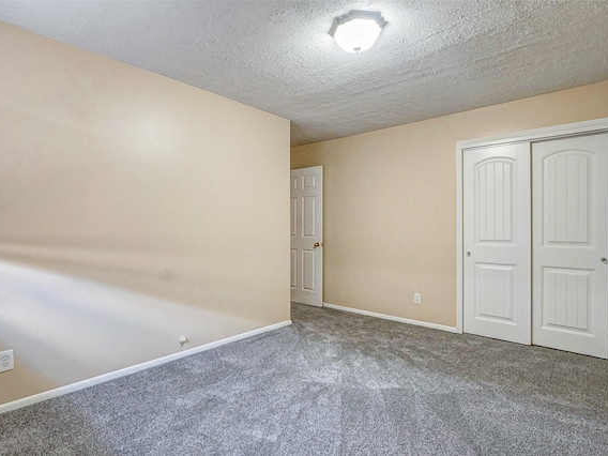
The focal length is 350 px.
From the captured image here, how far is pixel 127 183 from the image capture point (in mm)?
2631

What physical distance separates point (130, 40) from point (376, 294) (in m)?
3.64

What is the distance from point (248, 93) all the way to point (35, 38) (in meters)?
1.57

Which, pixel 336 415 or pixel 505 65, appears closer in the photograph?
pixel 336 415

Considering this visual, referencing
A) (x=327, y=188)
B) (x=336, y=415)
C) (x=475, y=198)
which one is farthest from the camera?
(x=327, y=188)

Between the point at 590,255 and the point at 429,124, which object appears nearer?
the point at 590,255

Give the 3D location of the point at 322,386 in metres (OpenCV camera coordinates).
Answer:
(0.13, 1.11, 2.44)

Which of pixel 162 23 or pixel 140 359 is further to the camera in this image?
pixel 140 359

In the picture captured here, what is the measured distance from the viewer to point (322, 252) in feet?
16.3

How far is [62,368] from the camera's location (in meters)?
2.30

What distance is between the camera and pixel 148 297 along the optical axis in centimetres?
275

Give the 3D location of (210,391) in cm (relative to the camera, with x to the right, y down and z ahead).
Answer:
(-64, 111, 236)

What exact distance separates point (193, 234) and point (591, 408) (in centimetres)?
308

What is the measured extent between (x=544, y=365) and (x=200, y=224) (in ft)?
10.2

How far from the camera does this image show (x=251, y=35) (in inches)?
87.0

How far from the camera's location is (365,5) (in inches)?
75.1

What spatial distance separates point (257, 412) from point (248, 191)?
2108mm

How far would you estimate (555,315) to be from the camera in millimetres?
3272

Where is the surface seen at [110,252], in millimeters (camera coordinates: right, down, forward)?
(-1418, 177, 2526)

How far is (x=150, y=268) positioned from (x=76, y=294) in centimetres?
54

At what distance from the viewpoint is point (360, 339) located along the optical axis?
350 centimetres

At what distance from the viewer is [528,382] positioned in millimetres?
2567

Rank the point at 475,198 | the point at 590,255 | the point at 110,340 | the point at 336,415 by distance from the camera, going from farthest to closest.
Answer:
the point at 475,198, the point at 590,255, the point at 110,340, the point at 336,415
